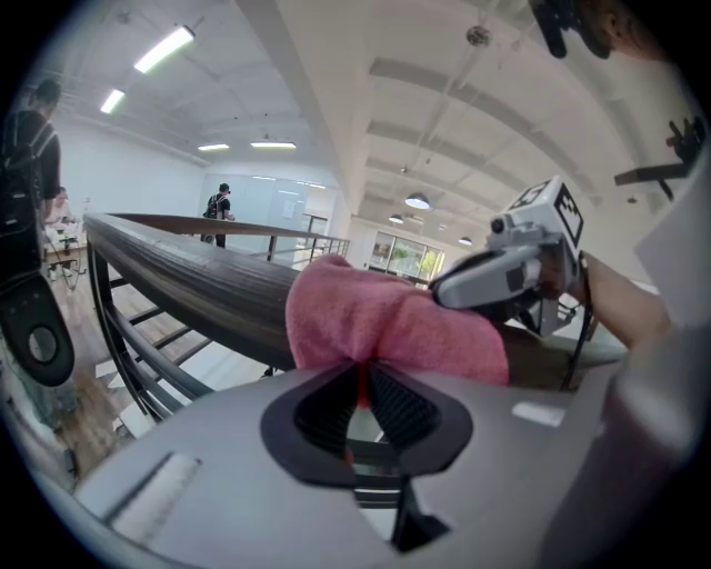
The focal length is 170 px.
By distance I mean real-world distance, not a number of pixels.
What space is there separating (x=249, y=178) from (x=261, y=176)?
0.418 meters

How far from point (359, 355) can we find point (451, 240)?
282.33 inches

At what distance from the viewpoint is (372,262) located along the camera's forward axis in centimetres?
688.1

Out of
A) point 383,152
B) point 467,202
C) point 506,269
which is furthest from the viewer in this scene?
point 467,202

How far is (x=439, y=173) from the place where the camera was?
12.788 feet

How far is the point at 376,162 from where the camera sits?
427.8 cm

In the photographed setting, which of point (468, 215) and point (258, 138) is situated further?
point (468, 215)

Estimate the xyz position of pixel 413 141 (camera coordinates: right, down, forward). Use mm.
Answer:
(1205, -2903, 2956)

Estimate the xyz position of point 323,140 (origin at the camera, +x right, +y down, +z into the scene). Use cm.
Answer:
(-37.0, -149.0, 153.4)

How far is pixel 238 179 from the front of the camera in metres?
4.118

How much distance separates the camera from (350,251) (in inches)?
272.29

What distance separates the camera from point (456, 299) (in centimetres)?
13.2

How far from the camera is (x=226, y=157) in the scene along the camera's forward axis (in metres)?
3.797

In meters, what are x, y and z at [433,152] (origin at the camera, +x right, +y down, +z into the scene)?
(1.728, -2.817, 3.136)

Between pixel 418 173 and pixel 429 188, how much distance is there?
0.695 m

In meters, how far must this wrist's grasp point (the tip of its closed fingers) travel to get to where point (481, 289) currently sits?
0.109

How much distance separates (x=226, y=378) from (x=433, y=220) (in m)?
6.969

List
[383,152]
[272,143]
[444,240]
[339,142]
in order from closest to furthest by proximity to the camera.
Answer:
[339,142] < [272,143] < [383,152] < [444,240]

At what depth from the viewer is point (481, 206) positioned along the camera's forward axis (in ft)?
14.650

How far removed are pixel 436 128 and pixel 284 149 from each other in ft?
12.584

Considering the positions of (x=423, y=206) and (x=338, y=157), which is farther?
(x=423, y=206)

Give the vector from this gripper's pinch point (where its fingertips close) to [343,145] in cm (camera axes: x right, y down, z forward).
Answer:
(-20.5, -192.9, 193.1)

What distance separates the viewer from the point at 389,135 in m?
2.929

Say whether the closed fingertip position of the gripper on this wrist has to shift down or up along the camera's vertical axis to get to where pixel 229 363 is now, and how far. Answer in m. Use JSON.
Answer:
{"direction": "down", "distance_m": 0.495}

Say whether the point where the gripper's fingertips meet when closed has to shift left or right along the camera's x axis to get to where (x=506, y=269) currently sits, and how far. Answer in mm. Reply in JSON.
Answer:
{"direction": "right", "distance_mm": 122}

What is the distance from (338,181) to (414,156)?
2.211 m

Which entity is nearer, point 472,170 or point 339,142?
point 339,142
